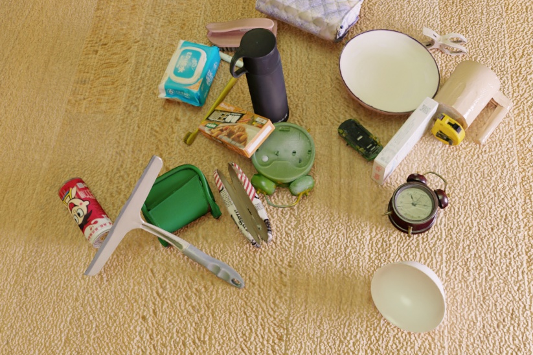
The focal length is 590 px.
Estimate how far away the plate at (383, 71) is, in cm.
112.7
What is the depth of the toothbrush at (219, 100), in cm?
118.1
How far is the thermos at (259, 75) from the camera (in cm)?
105.5
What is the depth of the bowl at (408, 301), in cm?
93.5
